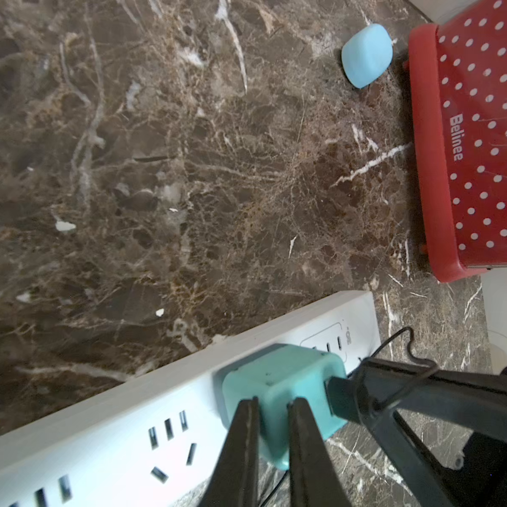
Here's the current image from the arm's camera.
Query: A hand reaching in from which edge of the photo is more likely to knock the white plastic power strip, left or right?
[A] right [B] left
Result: [B]
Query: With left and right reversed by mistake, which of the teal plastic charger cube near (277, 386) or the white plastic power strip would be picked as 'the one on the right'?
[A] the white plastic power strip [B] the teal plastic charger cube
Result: [A]
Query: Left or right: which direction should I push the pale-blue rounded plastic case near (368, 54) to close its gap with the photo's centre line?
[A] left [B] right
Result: [A]
